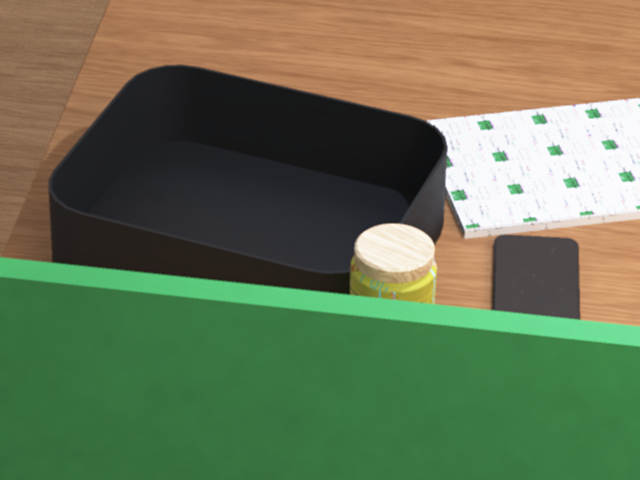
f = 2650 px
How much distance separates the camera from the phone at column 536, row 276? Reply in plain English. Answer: 2.24 m or so.
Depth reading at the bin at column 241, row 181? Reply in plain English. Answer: Approximately 2.35 m.
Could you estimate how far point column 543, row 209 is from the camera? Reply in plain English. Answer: Depth: 2.32 m.
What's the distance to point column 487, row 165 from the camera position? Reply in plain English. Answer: It's roughly 2.37 m from the lens.
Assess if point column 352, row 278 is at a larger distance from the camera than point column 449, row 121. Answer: No
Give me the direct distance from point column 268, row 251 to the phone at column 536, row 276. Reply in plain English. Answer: I get 0.23 m.
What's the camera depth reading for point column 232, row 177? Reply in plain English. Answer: Estimated at 2.36 m.
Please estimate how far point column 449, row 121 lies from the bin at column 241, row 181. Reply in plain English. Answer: Roughly 0.21 m in a straight line.
